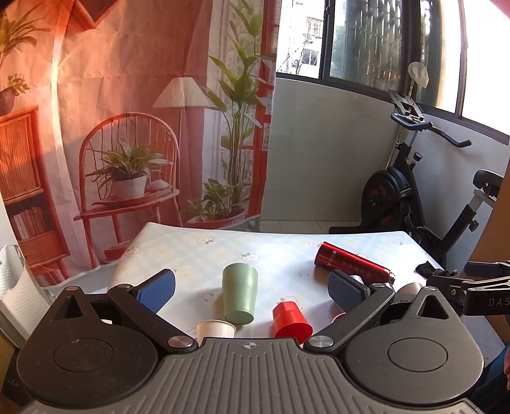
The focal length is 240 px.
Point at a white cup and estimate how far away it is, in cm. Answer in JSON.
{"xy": [213, 328], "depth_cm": 31.8}
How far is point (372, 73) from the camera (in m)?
1.375
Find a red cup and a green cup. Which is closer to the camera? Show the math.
Red cup: at (289, 322), depth ≈ 34.0 cm
Green cup: at (239, 282), depth ≈ 41.2 cm
Comparison: 34.0 < 41.2
Closer to the camera: red cup
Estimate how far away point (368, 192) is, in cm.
146.2
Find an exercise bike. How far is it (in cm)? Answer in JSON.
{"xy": [390, 197], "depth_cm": 123.3}
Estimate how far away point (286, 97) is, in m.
1.277
